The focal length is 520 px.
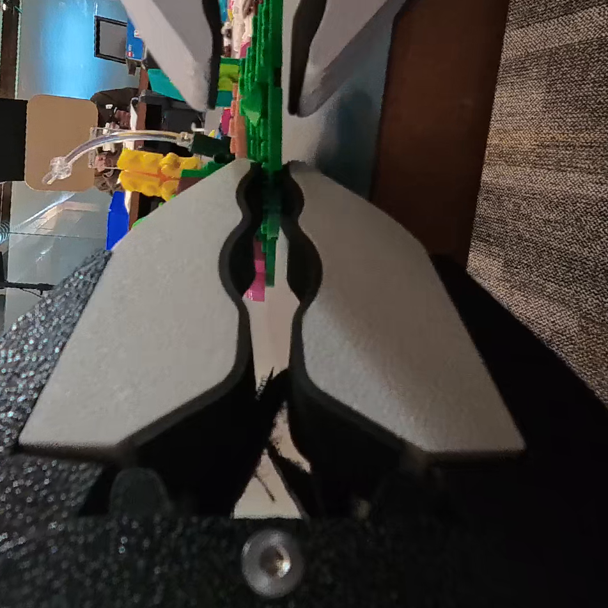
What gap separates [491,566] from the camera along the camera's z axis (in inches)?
2.24

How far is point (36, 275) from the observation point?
3927 mm

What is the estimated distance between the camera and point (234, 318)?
0.083 meters

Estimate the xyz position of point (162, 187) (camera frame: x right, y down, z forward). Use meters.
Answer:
(-0.046, -0.039, 0.159)

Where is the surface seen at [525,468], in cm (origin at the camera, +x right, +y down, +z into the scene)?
(2.6, 1.8, 6.9)

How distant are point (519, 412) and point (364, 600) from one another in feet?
0.109

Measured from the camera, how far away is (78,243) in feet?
12.886

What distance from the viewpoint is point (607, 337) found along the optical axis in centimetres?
93.8

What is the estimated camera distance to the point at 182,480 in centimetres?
7.7

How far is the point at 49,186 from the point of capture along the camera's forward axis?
5.684ft

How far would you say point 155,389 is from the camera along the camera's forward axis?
0.238 ft

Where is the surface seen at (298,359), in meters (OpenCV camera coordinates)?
(-0.001, 0.007, 0.078)

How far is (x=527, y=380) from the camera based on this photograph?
0.078 m

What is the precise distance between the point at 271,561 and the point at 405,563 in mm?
13
